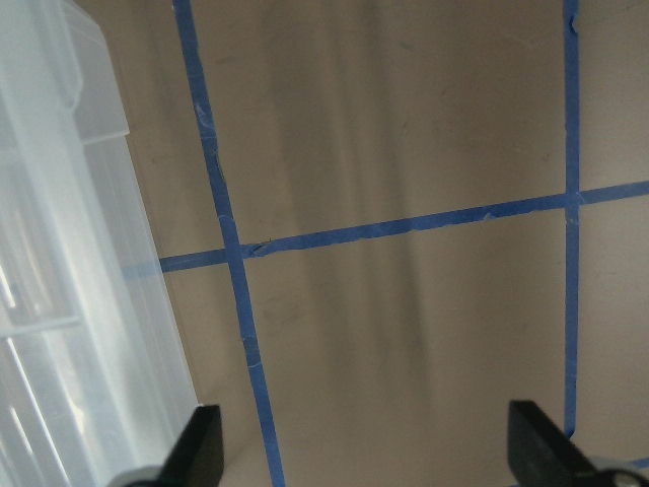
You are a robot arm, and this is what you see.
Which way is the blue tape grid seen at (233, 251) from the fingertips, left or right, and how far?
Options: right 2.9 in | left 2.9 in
left 2.9 in

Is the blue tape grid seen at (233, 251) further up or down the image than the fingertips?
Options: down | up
up

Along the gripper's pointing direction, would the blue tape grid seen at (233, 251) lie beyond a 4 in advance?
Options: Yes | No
Yes

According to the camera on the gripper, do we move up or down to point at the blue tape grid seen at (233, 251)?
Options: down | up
up

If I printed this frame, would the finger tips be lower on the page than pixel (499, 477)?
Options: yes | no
no

